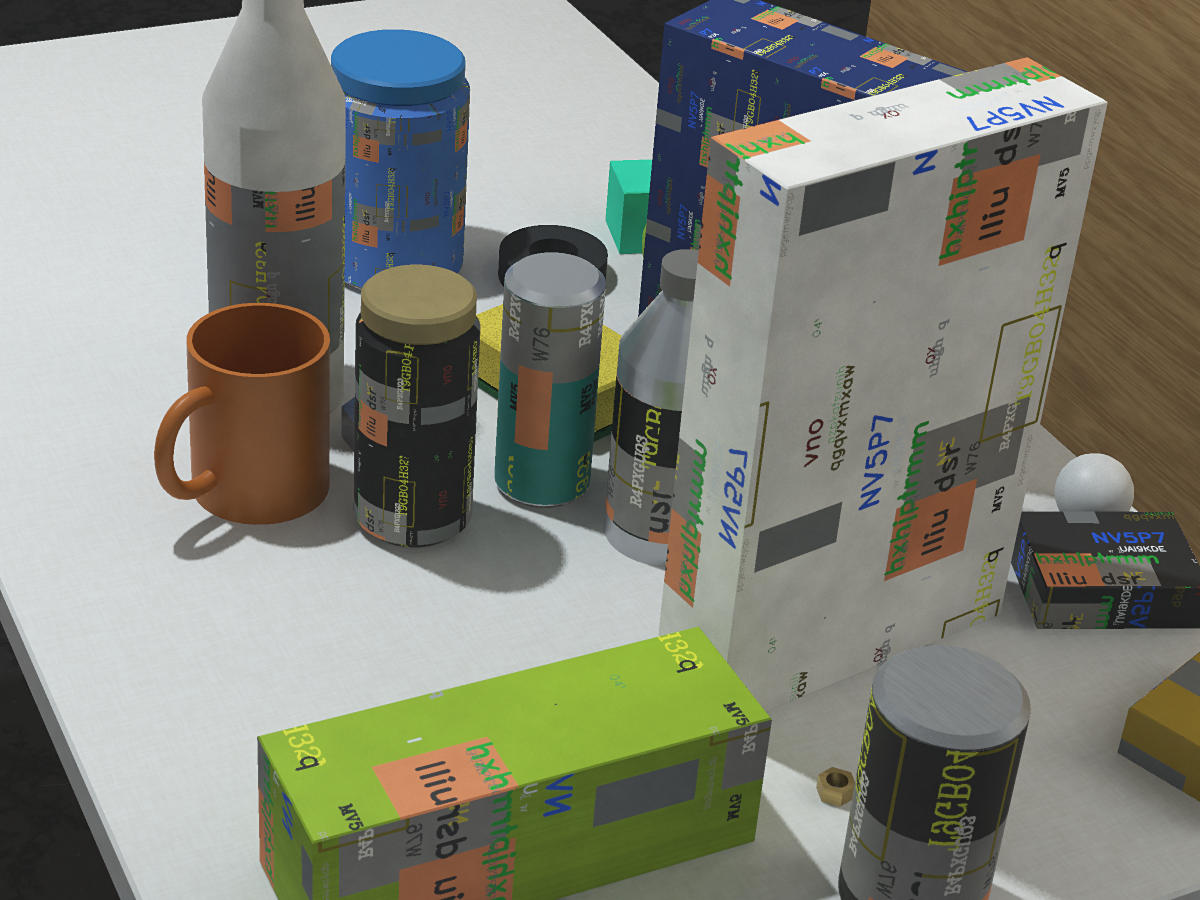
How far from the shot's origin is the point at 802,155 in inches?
38.05

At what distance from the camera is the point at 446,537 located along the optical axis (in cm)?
120.9

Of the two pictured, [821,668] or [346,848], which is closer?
[346,848]

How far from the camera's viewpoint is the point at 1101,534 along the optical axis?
47.88 inches

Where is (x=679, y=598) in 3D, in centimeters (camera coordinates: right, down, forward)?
(3.8, 7.1, 110.1)

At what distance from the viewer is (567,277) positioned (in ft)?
3.907

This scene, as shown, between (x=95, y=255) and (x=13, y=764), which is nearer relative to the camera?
(x=95, y=255)

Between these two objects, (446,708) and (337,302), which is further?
(337,302)

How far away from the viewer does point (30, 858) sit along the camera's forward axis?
2.088 m

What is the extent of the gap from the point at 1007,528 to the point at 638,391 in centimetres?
19.9

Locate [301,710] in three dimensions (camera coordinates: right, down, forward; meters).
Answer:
(-0.143, 0.125, 1.098)

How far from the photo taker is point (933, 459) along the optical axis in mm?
1094

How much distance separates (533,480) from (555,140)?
0.451 meters

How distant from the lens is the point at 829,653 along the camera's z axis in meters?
1.126

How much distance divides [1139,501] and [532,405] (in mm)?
782

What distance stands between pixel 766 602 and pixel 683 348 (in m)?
0.147

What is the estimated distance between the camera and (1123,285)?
1.797 m

